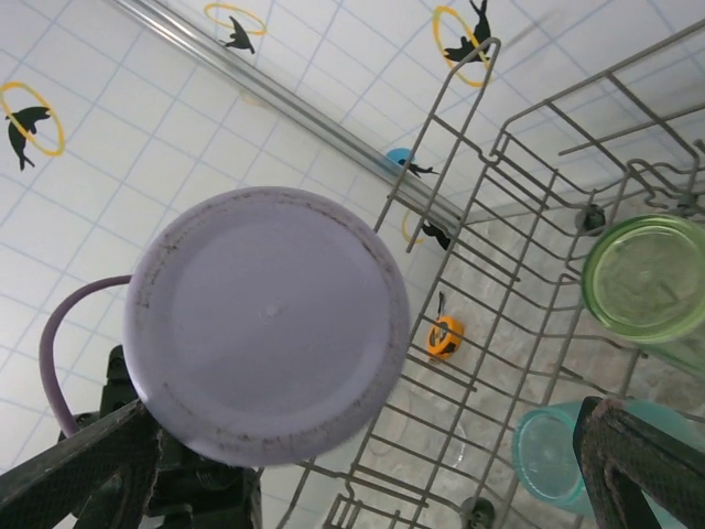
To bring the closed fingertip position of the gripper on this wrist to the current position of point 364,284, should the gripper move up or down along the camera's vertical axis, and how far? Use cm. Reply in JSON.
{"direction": "up", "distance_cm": 3.0}

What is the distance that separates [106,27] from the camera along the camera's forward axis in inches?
25.41

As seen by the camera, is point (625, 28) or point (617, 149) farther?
point (617, 149)

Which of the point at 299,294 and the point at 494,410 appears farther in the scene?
the point at 494,410

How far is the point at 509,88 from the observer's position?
482mm

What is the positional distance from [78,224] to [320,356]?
683 millimetres

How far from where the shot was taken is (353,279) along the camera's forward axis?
0.310ft

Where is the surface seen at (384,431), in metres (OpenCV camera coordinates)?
(0.043, 0.254, 0.657)

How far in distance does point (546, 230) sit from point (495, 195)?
0.157 meters

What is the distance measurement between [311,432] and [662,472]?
0.194 feet

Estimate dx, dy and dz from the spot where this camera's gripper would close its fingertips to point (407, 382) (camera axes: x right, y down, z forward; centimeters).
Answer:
(7.7, 14.9, 57.8)

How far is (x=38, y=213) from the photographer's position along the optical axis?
0.616 m

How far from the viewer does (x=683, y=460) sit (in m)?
0.064

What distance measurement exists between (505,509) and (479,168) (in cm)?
46.5

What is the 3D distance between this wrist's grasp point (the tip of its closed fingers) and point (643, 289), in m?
0.170

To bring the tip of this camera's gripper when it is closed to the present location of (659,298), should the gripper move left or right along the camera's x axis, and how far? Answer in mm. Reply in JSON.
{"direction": "right", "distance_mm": 134}

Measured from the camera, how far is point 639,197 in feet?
1.498

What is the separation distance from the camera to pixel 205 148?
0.696 meters

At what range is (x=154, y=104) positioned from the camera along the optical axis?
66.9 centimetres

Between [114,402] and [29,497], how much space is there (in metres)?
0.203

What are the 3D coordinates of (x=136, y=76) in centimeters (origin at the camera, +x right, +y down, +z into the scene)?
(-34.1, -29.1, 66.0)

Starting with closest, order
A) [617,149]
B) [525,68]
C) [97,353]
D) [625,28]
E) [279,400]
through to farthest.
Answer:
[279,400] → [625,28] → [525,68] → [617,149] → [97,353]

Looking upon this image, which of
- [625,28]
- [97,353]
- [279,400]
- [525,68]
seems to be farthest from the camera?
[97,353]

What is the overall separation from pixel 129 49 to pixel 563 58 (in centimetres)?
61.6

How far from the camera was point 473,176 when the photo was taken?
0.697 meters

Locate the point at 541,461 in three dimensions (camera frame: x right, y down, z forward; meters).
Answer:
(0.111, 0.118, 0.257)
